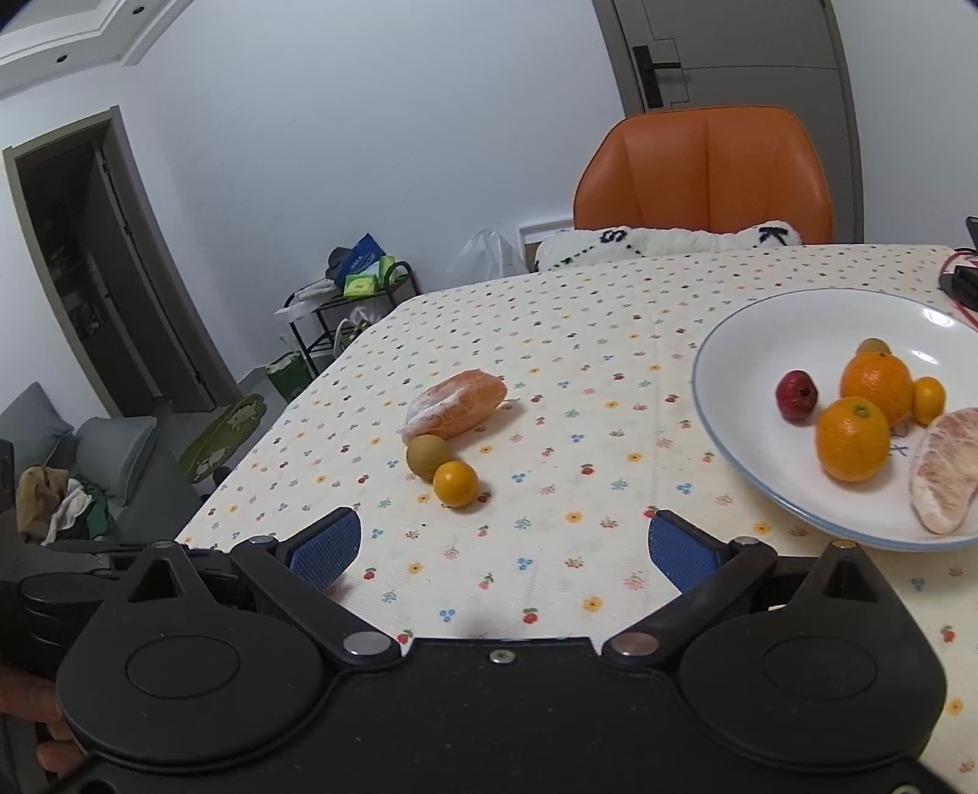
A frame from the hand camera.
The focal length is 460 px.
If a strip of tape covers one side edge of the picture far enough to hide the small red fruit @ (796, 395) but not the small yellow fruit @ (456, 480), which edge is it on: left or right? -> right
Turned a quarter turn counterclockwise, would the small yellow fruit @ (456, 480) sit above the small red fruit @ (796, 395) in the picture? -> no
